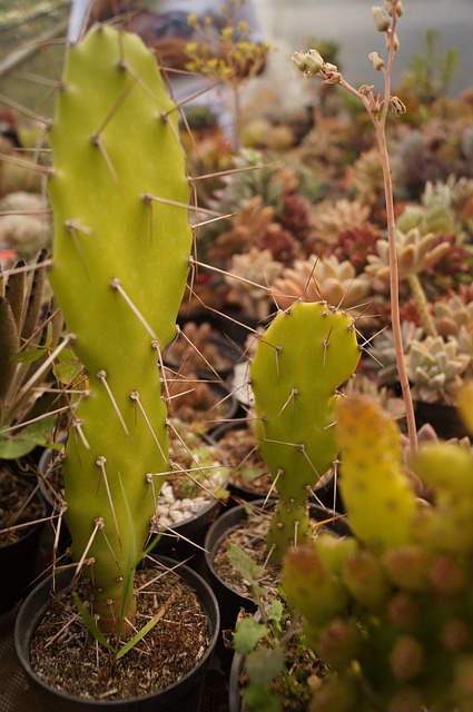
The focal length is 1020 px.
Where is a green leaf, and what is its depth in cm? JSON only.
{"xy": [130, 557], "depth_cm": 44.3}
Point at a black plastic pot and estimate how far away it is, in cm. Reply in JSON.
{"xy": [215, 580], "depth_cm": 55.8}
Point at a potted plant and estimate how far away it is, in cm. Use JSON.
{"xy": [116, 343], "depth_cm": 44.3}
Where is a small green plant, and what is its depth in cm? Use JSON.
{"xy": [431, 70], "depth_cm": 156.3}
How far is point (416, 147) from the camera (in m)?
1.107
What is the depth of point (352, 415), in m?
0.375
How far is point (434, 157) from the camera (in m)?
1.100
